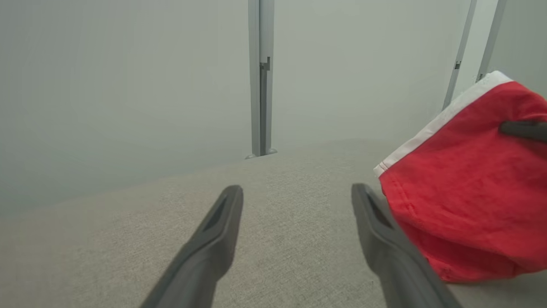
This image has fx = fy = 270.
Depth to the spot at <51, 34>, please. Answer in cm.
About 50.4cm
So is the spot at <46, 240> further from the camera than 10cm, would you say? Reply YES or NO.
YES
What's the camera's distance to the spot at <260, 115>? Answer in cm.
About 78.1cm
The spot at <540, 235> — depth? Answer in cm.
About 17.9cm
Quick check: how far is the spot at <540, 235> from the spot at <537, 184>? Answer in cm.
About 4.0cm
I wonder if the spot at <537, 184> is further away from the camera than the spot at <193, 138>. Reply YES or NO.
NO
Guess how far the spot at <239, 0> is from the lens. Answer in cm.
About 64.9cm
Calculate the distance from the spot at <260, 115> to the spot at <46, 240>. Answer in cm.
About 58.0cm
